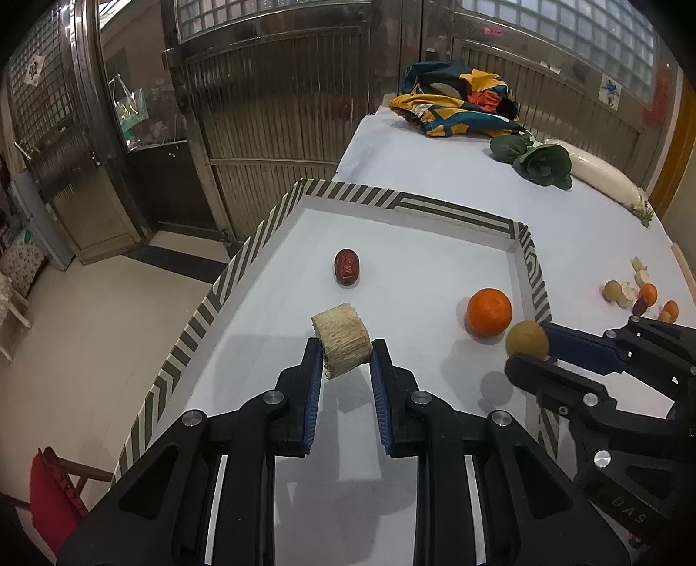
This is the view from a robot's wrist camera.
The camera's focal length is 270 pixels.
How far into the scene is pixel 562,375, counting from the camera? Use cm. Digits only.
8.1

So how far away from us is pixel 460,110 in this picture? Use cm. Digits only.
38.2

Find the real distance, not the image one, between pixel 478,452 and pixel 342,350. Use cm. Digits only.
6.6

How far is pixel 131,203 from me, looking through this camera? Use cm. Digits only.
123.9

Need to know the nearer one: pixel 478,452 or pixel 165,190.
pixel 478,452

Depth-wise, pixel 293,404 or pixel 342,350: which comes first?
pixel 293,404

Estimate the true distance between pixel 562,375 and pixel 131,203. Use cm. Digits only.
192.6

